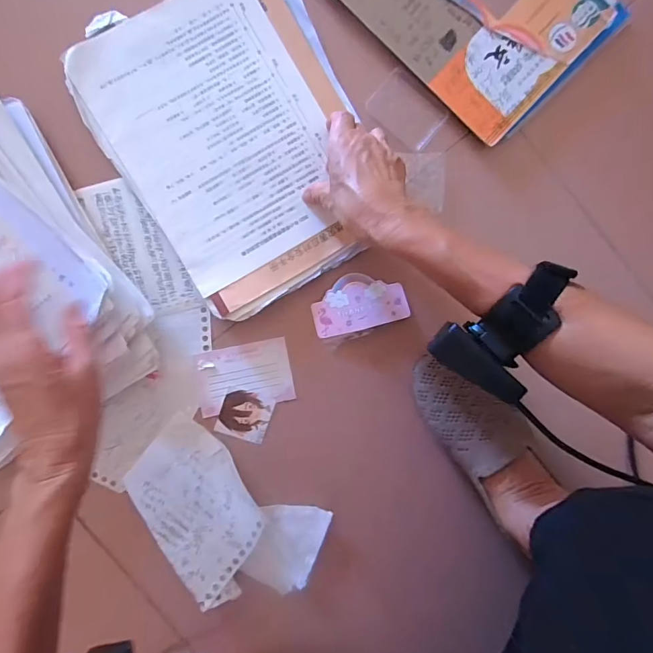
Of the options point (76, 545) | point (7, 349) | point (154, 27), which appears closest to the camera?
point (7, 349)

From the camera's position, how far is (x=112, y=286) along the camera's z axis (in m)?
0.37

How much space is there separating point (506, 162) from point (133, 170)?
1.249 ft

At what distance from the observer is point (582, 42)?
1.332 ft

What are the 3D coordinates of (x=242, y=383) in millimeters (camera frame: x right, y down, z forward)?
(-86, 54, 436)

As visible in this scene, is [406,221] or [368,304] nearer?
[406,221]

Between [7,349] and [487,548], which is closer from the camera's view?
[7,349]

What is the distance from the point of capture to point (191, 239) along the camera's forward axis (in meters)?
0.40

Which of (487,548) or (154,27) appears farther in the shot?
(487,548)

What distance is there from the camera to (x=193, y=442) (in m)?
0.43

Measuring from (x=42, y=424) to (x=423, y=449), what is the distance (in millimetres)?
347

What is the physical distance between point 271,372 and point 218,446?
90 millimetres

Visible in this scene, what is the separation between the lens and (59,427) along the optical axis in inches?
11.04

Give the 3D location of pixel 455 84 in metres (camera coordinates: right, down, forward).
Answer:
(0.128, -0.243, 0.408)

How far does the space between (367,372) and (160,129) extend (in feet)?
1.05

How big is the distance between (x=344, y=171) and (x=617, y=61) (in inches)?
14.65

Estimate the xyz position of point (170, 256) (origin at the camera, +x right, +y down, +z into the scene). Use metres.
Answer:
(-0.157, -0.072, 0.416)

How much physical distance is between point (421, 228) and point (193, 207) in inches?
8.82

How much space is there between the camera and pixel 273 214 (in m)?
0.41

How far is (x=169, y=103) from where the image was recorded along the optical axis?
387 mm

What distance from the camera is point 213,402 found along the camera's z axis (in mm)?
436

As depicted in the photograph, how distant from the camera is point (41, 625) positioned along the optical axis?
0.26m

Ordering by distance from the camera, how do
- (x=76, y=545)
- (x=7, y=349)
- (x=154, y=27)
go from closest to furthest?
(x=7, y=349)
(x=154, y=27)
(x=76, y=545)
